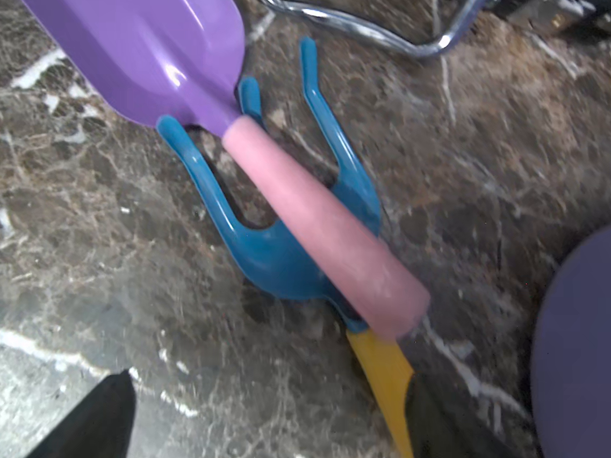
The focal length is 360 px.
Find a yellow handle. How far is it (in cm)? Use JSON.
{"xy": [383, 362], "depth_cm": 14.9}
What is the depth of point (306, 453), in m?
0.156
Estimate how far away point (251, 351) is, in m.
0.157
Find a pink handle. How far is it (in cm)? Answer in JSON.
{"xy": [376, 283], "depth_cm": 13.3}
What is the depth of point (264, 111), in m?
0.172
